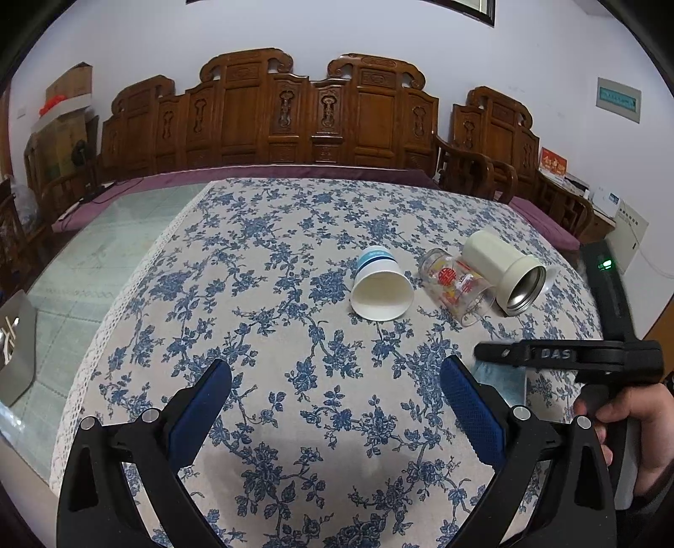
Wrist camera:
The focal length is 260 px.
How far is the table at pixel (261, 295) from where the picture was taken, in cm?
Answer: Looks like 32.4 centimeters.
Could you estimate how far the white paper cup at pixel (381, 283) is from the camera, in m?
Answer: That's 0.284 meters.
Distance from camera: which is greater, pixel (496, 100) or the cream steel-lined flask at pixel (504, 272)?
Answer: Pixel (496, 100), I'd say.
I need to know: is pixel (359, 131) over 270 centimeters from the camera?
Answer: no
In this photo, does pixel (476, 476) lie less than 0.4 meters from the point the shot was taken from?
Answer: yes
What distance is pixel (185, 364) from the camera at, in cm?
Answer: Roughly 23.4 centimeters from the viewpoint.
